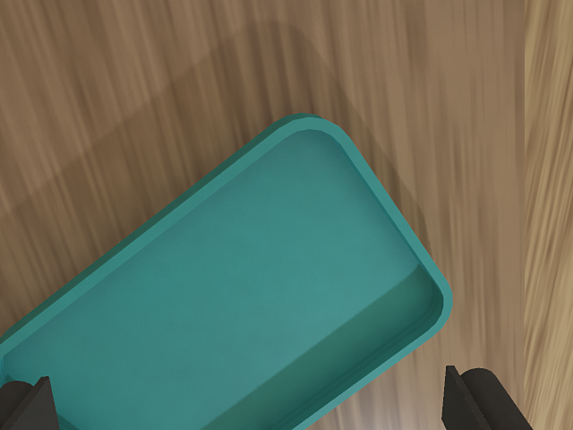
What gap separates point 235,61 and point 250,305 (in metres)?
0.088

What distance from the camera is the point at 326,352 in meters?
0.190

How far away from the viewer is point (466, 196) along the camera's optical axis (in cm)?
18.2

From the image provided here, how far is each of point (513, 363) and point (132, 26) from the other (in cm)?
20.7

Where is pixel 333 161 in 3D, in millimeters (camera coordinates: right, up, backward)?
(16, 19, -165)

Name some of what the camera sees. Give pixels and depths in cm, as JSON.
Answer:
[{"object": "tray", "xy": [240, 297], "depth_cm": 17.6}]

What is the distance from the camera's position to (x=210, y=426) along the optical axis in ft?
0.630

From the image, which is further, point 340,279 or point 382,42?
point 340,279

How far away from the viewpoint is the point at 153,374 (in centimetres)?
18.0

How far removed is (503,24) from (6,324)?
203 mm

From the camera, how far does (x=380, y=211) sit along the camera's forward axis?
17.4 cm

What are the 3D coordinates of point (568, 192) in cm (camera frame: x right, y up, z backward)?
(11.3, 0.9, -19.0)

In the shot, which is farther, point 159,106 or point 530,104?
point 530,104

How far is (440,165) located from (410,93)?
1.18 inches

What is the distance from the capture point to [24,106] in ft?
0.477

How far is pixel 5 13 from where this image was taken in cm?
13.7

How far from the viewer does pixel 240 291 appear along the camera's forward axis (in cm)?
17.5
